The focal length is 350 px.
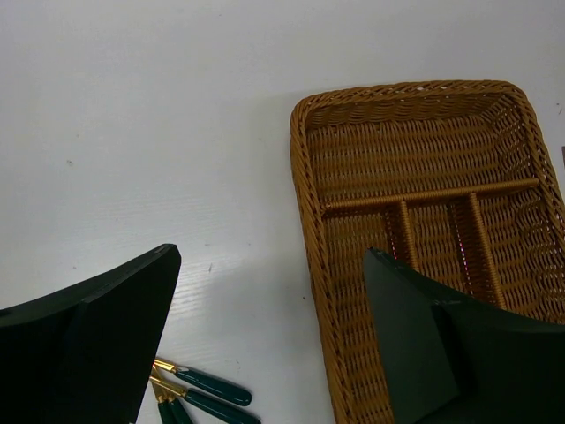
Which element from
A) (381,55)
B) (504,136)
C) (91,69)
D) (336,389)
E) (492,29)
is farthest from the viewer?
(492,29)

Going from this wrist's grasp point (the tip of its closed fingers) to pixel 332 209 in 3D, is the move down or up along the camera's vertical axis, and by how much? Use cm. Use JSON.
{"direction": "up", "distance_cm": 2.2}

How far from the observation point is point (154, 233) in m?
0.38

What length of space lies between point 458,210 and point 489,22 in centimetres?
30.7

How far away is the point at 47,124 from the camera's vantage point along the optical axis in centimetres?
38.4

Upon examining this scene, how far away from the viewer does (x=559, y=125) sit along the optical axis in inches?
18.83

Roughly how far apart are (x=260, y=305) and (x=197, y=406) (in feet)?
0.39

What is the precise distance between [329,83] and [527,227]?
0.30 m

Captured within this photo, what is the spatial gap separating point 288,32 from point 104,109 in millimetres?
248

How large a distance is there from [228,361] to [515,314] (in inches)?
12.99

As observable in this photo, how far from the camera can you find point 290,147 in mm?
392

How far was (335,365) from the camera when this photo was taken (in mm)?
318

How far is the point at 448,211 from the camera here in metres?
0.42

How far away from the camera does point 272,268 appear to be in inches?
15.22

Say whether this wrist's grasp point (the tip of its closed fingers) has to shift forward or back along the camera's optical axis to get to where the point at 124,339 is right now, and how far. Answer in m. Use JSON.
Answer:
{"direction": "back", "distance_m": 0.046}

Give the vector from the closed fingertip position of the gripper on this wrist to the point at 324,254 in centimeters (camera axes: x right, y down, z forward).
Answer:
(4.7, 2.2, 18.8)

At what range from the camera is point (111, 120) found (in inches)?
15.55

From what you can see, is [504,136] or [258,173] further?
[504,136]

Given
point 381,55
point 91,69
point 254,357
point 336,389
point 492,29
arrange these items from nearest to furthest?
point 336,389 < point 254,357 < point 91,69 < point 381,55 < point 492,29

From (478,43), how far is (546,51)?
0.11 metres

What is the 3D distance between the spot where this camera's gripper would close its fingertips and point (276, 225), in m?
0.25

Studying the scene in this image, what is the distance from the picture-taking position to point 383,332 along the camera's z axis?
0.12m

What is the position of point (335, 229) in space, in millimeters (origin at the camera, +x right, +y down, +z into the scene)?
(60, 16, 399)

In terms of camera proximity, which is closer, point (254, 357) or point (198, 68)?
point (254, 357)

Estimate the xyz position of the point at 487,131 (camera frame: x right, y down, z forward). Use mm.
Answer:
(268, -110, 448)

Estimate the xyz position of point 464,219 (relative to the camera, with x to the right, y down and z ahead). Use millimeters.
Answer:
(208, 5, 394)

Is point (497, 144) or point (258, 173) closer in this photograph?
point (258, 173)
